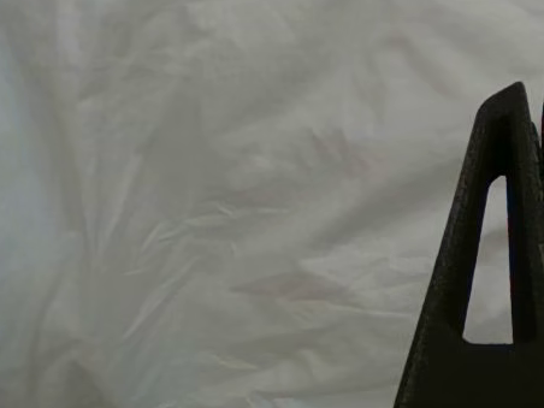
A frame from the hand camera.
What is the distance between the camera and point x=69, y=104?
480 millimeters.
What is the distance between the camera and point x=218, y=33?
444 millimeters.
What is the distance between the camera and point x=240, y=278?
489 millimeters.
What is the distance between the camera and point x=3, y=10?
506 millimeters.
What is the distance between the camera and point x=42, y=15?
483 millimeters.
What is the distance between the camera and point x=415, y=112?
406 millimeters.
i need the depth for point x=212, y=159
469 millimeters.
